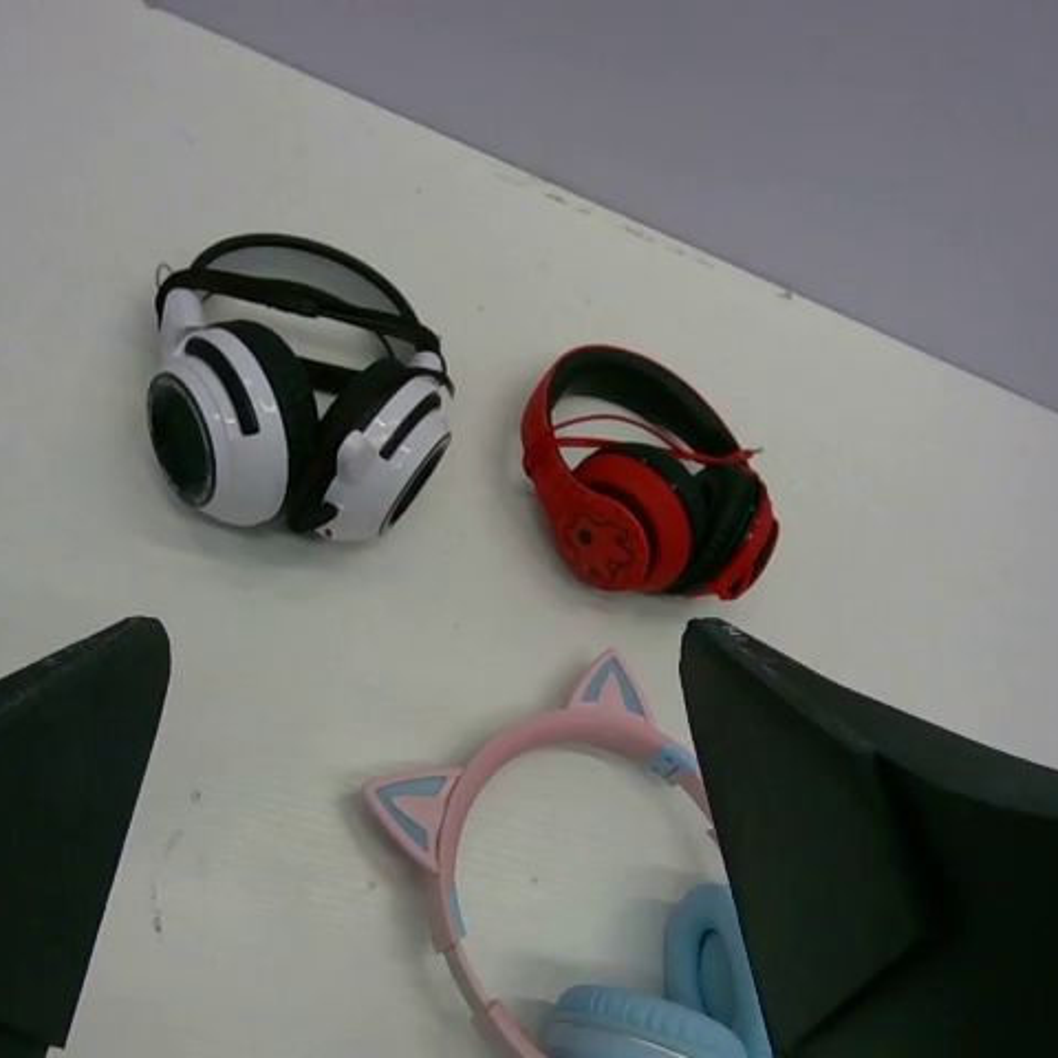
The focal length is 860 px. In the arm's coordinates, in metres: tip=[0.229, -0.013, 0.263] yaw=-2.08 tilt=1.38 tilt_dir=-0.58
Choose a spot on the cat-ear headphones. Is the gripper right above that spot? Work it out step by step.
Cat-ear headphones: at (408, 805)
Going straight down, the gripper lands at: (205, 851)
Gap right in the picture ~ 0.089 m
Gap up in the picture ~ 0.023 m
Picture right, in the arm's axes = (cos(yaw), sin(yaw)) = (cos(-2.08), sin(-2.08)) = (-0.487, -0.873)
Picture up, in the arm's axes = (-sin(yaw), cos(yaw)) = (0.873, -0.487)
Move = gap right * picture right + gap up * picture up = 0.089 * (-0.487, -0.873) + 0.023 * (0.873, -0.487) = (-0.023, -0.089) m
Target = tip + move = (0.229, -0.013) + (-0.023, -0.089) = (0.206, -0.102) m
Distance to move = sqrt((-0.023)**2 + (-0.089)**2) = 0.092 m
Lined up (within 0.02 m)? 0.092 >= 0.02, so no
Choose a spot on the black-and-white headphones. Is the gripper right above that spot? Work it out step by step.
Black-and-white headphones: at (245, 452)
Going straight down, the gripper lands at: (205, 851)
Gap right in the picture ~ -0.013 m, ignoring height (the point only appears right of the landing spot because of the viewpoint)
Gap up in the picture ~ 0.159 m
Picture right, in the arm's axes = (cos(yaw), sin(yaw)) = (cos(-2.08), sin(-2.08)) = (-0.487, -0.873)
Picture up, in the arm's axes = (-sin(yaw), cos(yaw)) = (0.873, -0.487)
Move = gap right * picture right + gap up * picture up = -0.013 * (-0.487, -0.873) + 0.159 * (0.873, -0.487) = (0.145, -0.066) m
Target = tip + move = (0.229, -0.013) + (0.145, -0.066) = (0.374, -0.079) m
Distance to move = sqrt(0.145**2 + (-0.066)**2) = 0.159 m
Lined up (within 0.02 m)? 0.159 >= 0.02, so no
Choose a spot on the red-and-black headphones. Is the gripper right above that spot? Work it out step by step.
Red-and-black headphones: at (638, 523)
Going straight down, the gripper lands at: (205, 851)
Gap right in the picture ~ 0.199 m
Gap up in the picture ~ 0.172 m
Picture right, in the arm's axes = (cos(yaw), sin(yaw)) = (cos(-2.08), sin(-2.08)) = (-0.487, -0.873)
Picture up, in the arm's axes = (-sin(yaw), cos(yaw)) = (0.873, -0.487)
Move = gap right * picture right + gap up * picture up = 0.199 * (-0.487, -0.873) + 0.172 * (0.873, -0.487) = (0.053, -0.257) m
Target = tip + move = (0.229, -0.013) + (0.053, -0.257) = (0.282, -0.270) m
Distance to move = sqrt(0.053**2 + (-0.257)**2) = 0.262 m
Lined up (within 0.02 m)? 0.262 >= 0.02, so no
